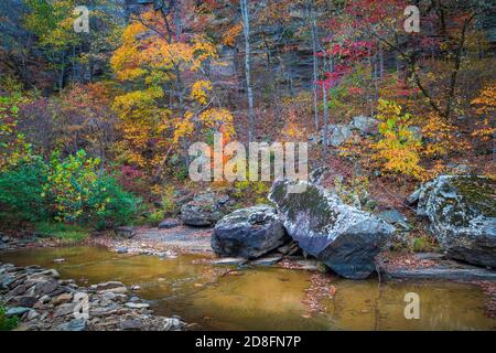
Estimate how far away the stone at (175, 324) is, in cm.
564.8
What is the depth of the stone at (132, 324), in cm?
550.8
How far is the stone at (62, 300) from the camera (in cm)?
643.0
